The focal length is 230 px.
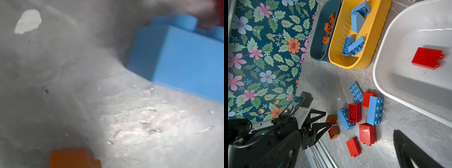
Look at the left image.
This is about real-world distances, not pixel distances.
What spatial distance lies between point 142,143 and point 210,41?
5.8 cm

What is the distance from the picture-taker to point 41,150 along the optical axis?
0.11m

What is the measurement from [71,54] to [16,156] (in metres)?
0.06

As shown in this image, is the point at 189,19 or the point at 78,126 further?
the point at 78,126

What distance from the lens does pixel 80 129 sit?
0.12 m

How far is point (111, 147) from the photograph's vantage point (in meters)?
0.12

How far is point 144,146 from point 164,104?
2.3cm

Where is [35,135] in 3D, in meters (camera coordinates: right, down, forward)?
(-0.038, 0.024, 0.112)

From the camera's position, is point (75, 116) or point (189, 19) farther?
point (75, 116)

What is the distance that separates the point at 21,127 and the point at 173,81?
0.235 feet

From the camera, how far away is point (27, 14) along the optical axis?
0.10m

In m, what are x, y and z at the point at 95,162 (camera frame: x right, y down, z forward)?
(-0.009, 0.035, 0.113)

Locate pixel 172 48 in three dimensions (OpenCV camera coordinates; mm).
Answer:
(20, -12, 86)

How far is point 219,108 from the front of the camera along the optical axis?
129 millimetres

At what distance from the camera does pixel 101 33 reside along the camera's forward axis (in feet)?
0.35

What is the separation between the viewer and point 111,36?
11.0 centimetres

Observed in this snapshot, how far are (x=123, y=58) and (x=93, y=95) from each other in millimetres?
22

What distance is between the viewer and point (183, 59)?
88mm

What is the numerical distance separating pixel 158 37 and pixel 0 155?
90 millimetres

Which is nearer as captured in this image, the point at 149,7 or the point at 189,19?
the point at 189,19

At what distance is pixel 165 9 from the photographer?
0.369 ft
